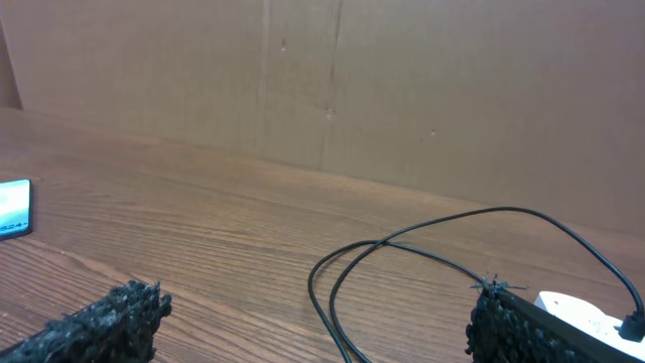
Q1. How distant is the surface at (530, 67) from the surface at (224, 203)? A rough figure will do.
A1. About 0.52 metres.

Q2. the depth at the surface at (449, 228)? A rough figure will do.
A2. Looks like 0.51 metres.

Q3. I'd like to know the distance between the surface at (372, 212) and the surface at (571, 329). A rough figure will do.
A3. Straight line: 0.47 metres.

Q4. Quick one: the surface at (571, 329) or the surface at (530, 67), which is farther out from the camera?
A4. Farther: the surface at (530, 67)

